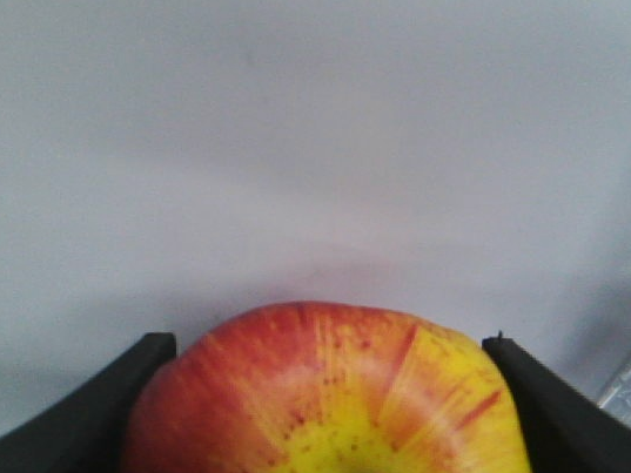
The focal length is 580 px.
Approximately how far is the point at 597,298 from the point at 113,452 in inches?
4.88

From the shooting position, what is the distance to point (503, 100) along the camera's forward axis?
11.9 cm

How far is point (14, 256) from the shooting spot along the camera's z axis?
0.129m

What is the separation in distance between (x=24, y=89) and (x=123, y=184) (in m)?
0.025

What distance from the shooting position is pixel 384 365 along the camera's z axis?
0.300ft

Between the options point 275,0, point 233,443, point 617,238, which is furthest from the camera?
point 617,238

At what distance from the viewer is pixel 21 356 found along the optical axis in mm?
145

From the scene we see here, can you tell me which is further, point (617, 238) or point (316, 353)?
point (617, 238)

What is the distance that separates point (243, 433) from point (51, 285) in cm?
7.2

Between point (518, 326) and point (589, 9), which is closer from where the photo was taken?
point (589, 9)

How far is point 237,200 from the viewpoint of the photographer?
12.5 centimetres

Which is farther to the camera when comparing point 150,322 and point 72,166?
point 150,322

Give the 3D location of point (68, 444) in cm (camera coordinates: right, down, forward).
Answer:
(-3.2, 2.7, 7.7)

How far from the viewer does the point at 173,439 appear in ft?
0.269

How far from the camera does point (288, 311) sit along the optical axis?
10.1cm

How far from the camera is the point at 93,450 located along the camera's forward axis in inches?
3.16

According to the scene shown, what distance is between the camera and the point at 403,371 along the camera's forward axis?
0.091 meters

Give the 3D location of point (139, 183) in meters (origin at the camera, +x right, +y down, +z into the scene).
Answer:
(-0.036, -0.011, 0.121)

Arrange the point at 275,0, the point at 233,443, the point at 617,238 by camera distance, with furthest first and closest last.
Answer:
the point at 617,238 > the point at 275,0 > the point at 233,443

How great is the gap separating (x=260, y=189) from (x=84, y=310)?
0.053 meters

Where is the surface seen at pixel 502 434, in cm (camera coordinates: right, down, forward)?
(2.8, 2.9, 8.6)
